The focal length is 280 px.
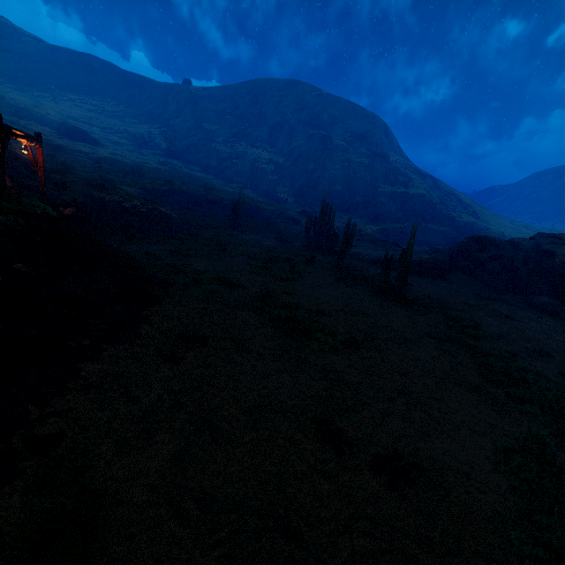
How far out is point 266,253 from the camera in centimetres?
2036

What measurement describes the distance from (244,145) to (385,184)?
37122mm

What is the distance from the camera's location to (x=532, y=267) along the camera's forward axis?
62.9 ft

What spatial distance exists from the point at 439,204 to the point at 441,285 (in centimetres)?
4725

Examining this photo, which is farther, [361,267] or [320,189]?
[320,189]

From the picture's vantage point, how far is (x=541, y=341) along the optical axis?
450 inches

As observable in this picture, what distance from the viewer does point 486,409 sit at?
6.48 m

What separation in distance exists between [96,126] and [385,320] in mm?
82207

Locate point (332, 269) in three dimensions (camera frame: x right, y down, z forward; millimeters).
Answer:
(3357, -862, 19016)

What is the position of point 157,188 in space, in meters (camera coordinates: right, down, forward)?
(-13.99, -10.53, 31.64)

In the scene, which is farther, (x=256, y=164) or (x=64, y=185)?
(x=256, y=164)

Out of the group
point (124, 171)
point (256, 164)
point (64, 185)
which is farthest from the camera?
point (256, 164)

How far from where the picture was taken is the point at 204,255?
1723cm

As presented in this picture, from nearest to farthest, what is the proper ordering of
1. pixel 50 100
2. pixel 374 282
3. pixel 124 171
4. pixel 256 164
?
1. pixel 374 282
2. pixel 124 171
3. pixel 256 164
4. pixel 50 100

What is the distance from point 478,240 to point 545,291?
7919 millimetres

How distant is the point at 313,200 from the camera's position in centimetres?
5588

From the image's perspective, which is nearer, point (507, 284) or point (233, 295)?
point (233, 295)

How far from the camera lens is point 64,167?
21.5m

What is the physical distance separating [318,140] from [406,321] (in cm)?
6934

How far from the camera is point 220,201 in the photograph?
37250 millimetres

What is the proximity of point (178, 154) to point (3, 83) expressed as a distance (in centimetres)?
4878

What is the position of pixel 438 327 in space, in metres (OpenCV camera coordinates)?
(6.21, 1.81, 11.27)

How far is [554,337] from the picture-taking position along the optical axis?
12102 mm
